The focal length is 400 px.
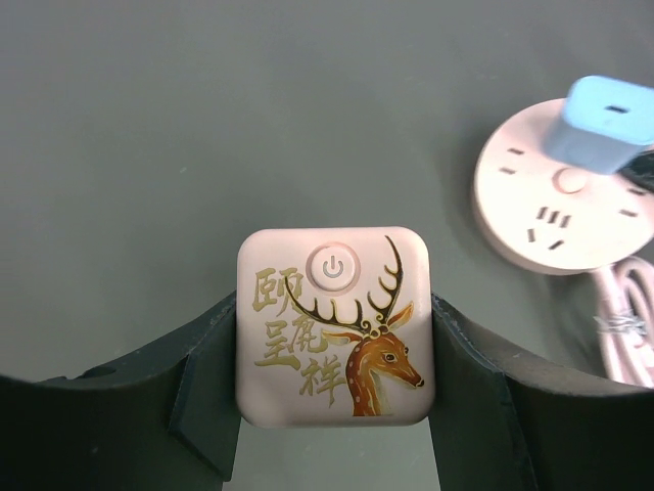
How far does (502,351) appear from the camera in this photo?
0.087 m

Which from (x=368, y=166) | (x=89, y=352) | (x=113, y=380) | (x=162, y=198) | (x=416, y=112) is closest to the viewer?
(x=113, y=380)

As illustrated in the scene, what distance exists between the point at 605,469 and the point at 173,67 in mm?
246

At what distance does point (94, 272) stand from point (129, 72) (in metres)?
0.109

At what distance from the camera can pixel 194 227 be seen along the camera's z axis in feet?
0.671

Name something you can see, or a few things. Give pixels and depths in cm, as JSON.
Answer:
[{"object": "pink square plug", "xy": [335, 325], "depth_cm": 10.7}, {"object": "round pink socket", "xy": [557, 217], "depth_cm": 21.7}, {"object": "blue plug", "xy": [611, 125], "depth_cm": 18.4}]

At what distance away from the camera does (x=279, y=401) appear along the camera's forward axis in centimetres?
10.3

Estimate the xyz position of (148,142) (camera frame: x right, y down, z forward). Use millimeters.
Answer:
(-96, -54, 207)

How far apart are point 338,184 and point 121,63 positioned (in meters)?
0.134

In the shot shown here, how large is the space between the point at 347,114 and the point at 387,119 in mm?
27

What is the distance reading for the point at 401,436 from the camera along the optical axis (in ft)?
0.695

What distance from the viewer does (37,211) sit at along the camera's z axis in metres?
0.185

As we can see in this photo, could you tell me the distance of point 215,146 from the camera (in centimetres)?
21.7

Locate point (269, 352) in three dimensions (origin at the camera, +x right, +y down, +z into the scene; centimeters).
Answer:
(-1.7, 2.8, 10.6)

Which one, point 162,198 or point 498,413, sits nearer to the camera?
point 498,413

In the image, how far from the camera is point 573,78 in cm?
31.9

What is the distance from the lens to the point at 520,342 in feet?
0.813
